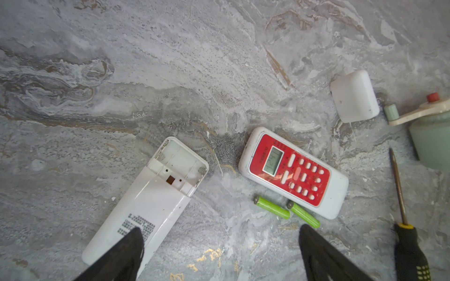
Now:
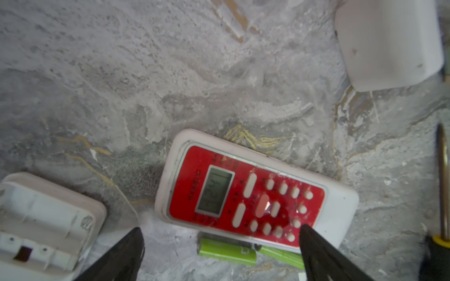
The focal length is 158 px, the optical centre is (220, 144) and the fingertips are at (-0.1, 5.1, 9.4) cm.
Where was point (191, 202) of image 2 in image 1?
[261, 164]
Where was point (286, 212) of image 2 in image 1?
[309, 180]
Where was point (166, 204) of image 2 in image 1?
[248, 163]
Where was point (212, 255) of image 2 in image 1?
[264, 206]
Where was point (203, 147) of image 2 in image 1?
[270, 135]
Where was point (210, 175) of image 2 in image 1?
[271, 151]
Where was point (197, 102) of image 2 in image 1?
[263, 115]
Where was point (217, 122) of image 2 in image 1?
[271, 127]
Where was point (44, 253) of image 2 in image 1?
[179, 182]
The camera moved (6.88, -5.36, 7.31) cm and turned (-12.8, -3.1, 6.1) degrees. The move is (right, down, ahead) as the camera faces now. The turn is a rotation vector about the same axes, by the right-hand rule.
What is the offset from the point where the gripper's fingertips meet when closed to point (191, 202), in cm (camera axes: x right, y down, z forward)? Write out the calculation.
In image 1: (261, 164)
Lens distortion: small
Corrected for the turn = (261, 164) rotated by (12.8, 3.1, -6.1) degrees = (270, 124)
Disparity in x = 270 - 191 = 79 px
Pixels from centre = 270 - 220 = 50 px
Depth = (focal length * move right - pixels from centre * move ahead) / disparity = (158 * 6.88 - 50 * 7.31) / 79 = (1087.04 - 365.5) / 79 = 721.54 / 79 = 9.1 cm
Right of the camera ≈ -1.7 cm
Down from the camera ≈ 3.1 cm
From the fingertips = (right, down, depth) - fingertips = (-1.7, 3.1, 9.1) - (-0.1, 5.1, 9.4) = (-1.6, -2.0, -0.3) cm
Between the fingers? no
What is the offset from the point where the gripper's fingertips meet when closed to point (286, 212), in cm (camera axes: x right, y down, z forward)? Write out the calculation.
In image 1: (309, 180)
Lens distortion: small
Corrected for the turn = (309, 180) rotated by (12.8, 3.1, -6.1) degrees = (320, 135)
Disparity in y = 135 - 212 = -77 px
Pixels from centre = 135 - 144 = -9 px
Depth = (focal length * move down - pixels from centre * move ahead) / disparity = (158 * (-5.36) - (-9) * 7.31) / (-77) = (-846.88 - (-65.79)) / (-77) = -781.09 / (-77) = 10.1 cm
Right of the camera ≈ 4.2 cm
Down from the camera ≈ 4.1 cm
From the fingertips = (right, down, depth) - fingertips = (4.2, 4.1, 10.1) - (-0.1, 5.1, 9.4) = (4.3, -1.0, 0.7) cm
Between the fingers? maybe
